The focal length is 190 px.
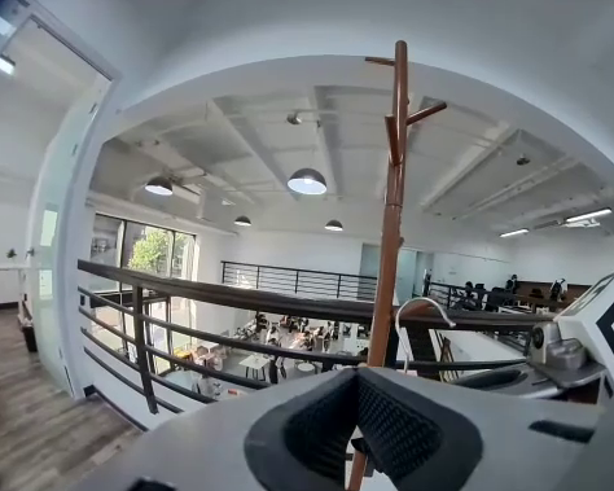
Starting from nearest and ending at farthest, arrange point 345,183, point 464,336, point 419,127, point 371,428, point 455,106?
point 371,428 → point 455,106 → point 419,127 → point 464,336 → point 345,183

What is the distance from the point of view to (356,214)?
5.915 metres

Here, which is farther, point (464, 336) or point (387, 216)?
point (464, 336)

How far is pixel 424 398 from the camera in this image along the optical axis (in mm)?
50

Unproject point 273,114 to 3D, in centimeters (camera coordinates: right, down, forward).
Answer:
(-63.9, -226.0, 320.9)

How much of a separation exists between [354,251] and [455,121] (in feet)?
14.058

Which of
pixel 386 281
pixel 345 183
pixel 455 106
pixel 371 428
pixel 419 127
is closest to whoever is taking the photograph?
pixel 371 428

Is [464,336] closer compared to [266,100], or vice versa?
[266,100]

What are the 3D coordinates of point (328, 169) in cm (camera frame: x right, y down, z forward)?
(47.5, -187.7, 471.2)

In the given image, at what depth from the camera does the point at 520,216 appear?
12.439 feet

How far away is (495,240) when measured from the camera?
15.184ft

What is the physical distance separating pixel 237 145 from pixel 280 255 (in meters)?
3.340

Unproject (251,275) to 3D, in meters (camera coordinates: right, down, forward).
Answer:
(-1.797, 0.936, 6.376)

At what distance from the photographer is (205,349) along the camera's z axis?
17.967 ft

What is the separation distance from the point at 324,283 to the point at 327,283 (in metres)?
0.079

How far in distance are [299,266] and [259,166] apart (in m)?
3.041

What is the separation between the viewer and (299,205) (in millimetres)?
6205

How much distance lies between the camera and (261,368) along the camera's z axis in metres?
4.843

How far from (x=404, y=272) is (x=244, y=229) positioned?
5417mm

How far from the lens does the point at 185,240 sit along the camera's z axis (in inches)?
240.68

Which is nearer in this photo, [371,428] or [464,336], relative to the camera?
[371,428]

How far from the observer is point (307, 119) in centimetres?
283.9

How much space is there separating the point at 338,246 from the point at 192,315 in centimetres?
507.9
